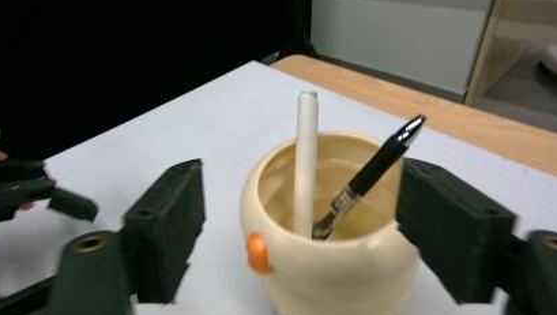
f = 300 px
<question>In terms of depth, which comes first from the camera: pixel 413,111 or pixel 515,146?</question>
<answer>Pixel 515,146.</answer>
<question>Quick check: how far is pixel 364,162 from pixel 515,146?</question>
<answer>Roughly 241 millimetres.</answer>
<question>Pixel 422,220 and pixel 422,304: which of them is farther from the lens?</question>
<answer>Pixel 422,304.</answer>
